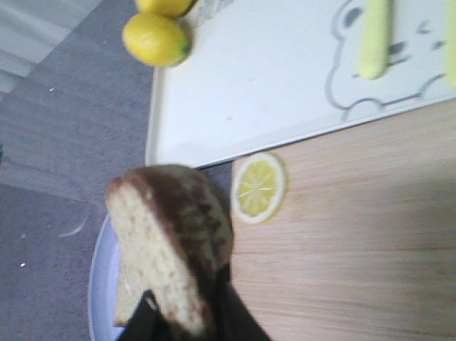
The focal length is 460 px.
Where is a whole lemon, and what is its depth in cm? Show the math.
Position in the image: (156, 39)
Edge pixels: (123, 31), (189, 50)
Span in the image = √((189 − 123)² + (50 − 31)²) = 69 px
Physical span ≈ 8.2 cm
Distance from the camera = focal length × physical span ÷ span in the image = 460 × 8.2 ÷ 69 = 54.7 cm
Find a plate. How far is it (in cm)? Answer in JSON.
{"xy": [105, 257], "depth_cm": 55.8}
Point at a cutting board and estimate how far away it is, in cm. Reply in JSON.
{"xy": [363, 277], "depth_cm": 28.6}
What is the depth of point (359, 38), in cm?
34.8
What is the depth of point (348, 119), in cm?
33.8
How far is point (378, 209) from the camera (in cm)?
28.8
